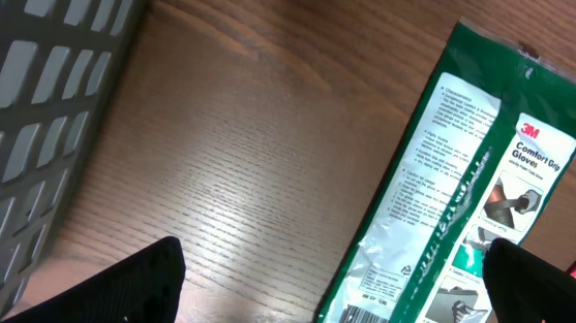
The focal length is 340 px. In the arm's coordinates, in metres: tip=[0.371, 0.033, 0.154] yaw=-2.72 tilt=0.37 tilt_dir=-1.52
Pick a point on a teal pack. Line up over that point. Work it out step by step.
Teal pack: pixel (505, 116)
Spot straight below the gripper: (300, 159)
Offset right in the image ≈ 0.155 m
Offset up in the image ≈ 0.033 m
Image right, in the arm's axes = (cos(yaw), sin(yaw)) = (cos(-2.72), sin(-2.72)) = (-0.912, -0.409)
Image up, in the arm's axes = (-sin(yaw), cos(yaw)) = (0.409, -0.912)
Move = offset right · image right + offset up · image up = 0.155 · (-0.912, -0.409) + 0.033 · (0.409, -0.912) = (-0.128, -0.093) m
Goal = tip + move = (0.371, 0.033) + (-0.128, -0.093) = (0.243, -0.060) m
Length of the move = √((-0.128)² + (-0.093)²) = 0.158 m
Lined up already (within 0.02 m)? 0.158 ≥ 0.02, so no
